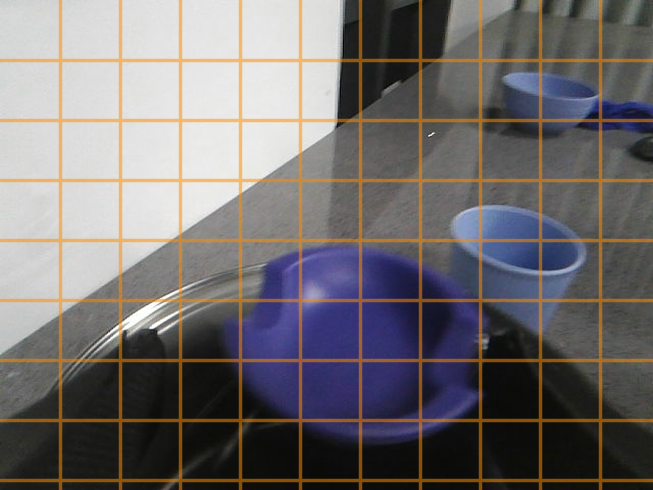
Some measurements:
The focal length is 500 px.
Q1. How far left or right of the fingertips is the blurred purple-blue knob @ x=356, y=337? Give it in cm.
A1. Right: 0.7 cm.

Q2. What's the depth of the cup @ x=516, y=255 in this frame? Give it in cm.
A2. 35.6 cm.

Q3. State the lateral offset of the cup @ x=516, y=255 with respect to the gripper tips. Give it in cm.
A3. Right: 13.7 cm.

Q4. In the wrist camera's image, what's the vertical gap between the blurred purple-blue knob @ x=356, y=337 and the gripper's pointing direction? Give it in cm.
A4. Up: 0.5 cm.

